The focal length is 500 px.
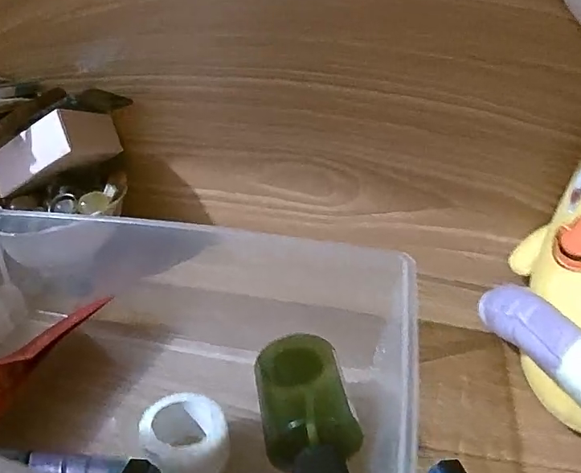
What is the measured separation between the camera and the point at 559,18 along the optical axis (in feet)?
0.847

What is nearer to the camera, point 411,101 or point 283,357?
point 283,357

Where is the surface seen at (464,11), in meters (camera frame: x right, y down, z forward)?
(0.105, -0.146, 0.276)

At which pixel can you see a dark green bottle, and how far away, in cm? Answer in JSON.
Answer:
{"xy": [304, 400], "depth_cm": 19.7}

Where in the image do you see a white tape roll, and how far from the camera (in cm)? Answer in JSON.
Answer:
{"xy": [186, 427], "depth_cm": 20.7}

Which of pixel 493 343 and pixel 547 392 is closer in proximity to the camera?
pixel 547 392

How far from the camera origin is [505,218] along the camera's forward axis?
1.073 feet

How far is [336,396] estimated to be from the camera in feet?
0.652

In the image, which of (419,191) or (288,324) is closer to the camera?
(288,324)

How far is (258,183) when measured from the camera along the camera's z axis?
1.191ft

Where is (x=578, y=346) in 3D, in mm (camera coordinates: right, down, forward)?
(119, 40, 177)

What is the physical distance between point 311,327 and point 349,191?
0.120m

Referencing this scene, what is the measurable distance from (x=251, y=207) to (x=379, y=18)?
0.545ft

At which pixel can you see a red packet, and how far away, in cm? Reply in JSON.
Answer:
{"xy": [2, 389], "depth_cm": 19.4}

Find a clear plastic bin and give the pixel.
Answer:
(406, 376)

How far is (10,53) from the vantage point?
1.168ft

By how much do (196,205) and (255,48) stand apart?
0.426 feet

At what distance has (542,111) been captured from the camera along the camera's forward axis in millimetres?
288

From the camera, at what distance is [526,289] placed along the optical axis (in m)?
0.224

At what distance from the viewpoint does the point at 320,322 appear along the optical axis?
0.265 m

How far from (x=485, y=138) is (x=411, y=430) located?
0.226 m
